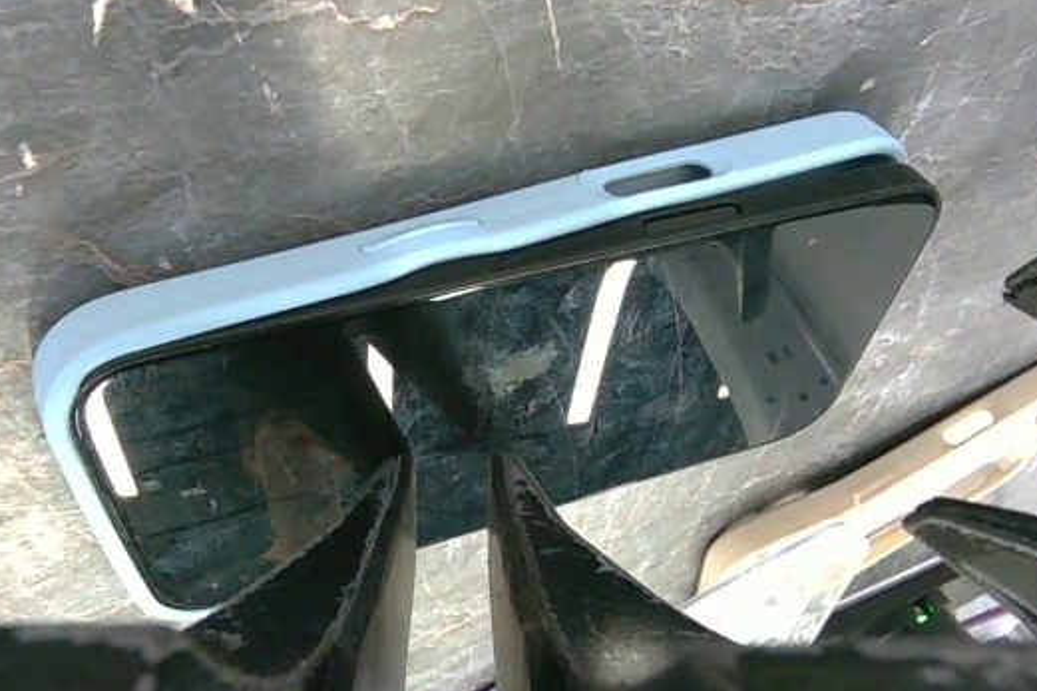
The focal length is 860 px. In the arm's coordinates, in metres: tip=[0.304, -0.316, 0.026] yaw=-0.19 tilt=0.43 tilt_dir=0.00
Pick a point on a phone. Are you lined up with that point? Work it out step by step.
Phone: at (612, 321)
Where the gripper would land: (441, 457)
Gap right in the image ≈ 0.029 m
Gap up in the image ≈ 0.025 m
Image right, in the arm's axes = (cos(yaw), sin(yaw)) = (cos(-0.19), sin(-0.19)) = (0.982, -0.189)
Image up, in the arm's axes = (-sin(yaw), cos(yaw)) = (0.189, 0.982)
Move = gap right × image right + gap up × image up = 0.029 × (0.982, -0.189) + 0.025 × (0.189, 0.982) = (0.033, 0.019) m
Goal = tip + move = (0.304, -0.316) + (0.033, 0.019) = (0.337, -0.297) m
Length of the move = √(0.033² + 0.019²) = 0.038 m
Lined up (within 0.02 m)? 0.038 ≥ 0.02, so no
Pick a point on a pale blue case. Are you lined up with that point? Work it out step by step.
Pale blue case: at (162, 311)
Where the gripper would land: (441, 457)
Gap right in the image ≈ -0.037 m
Gap up in the image ≈ 0.043 m
Image right, in the arm's axes = (cos(yaw), sin(yaw)) = (cos(-0.19), sin(-0.19)) = (0.982, -0.189)
Image up, in the arm's axes = (-sin(yaw), cos(yaw)) = (0.189, 0.982)
Move = gap right × image right + gap up × image up = -0.037 × (0.982, -0.189) + 0.043 × (0.189, 0.982) = (-0.028, 0.049) m
Goal = tip + move = (0.304, -0.316) + (-0.028, 0.049) = (0.276, -0.267) m
Length of the move = √((-0.028)² + 0.049²) = 0.056 m
Lined up (within 0.02 m)? 0.056 ≥ 0.02, so no
